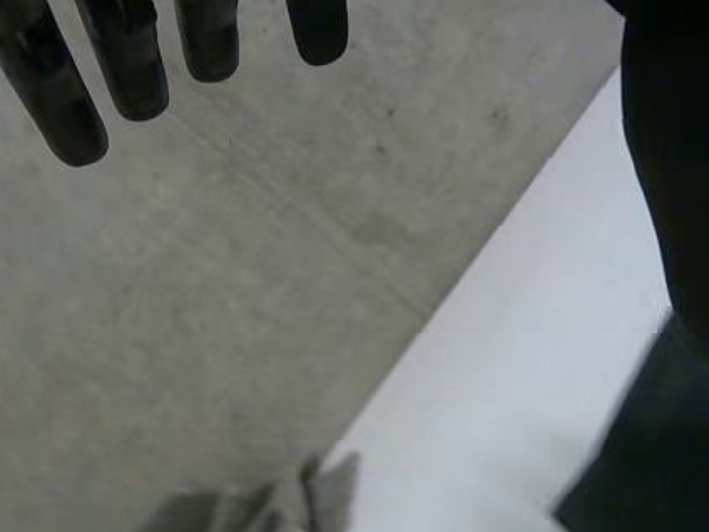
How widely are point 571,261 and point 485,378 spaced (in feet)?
0.358

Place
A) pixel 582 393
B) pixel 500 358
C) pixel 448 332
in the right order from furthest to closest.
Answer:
pixel 448 332 > pixel 500 358 > pixel 582 393

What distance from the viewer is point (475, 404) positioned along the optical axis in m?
0.463

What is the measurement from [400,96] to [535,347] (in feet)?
1.161

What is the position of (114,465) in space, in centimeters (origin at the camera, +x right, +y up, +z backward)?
(-23.4, -19.4, -62.0)

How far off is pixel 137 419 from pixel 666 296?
48.4 cm

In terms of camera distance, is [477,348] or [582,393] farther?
[477,348]

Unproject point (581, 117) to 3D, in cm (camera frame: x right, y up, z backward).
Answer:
(25.0, 16.3, -74.2)

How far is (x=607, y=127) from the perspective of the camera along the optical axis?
640 mm

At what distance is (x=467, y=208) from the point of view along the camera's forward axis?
71.5 cm

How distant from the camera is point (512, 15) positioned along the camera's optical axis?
0.735 m

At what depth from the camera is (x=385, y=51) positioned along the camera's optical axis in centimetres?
70.0

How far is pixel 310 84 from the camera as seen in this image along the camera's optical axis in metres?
0.680

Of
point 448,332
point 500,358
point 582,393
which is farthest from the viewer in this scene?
point 448,332

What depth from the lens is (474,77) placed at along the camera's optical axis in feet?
2.369

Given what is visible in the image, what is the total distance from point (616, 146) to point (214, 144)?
0.374 meters

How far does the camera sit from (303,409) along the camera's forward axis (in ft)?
2.182

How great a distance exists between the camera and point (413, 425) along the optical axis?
53.2cm

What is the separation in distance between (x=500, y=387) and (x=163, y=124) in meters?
0.412

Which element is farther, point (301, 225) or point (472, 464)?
point (301, 225)

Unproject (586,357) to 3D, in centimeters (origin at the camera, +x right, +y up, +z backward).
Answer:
(13.6, -5.4, -38.6)

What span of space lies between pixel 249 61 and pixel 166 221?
18.1 cm
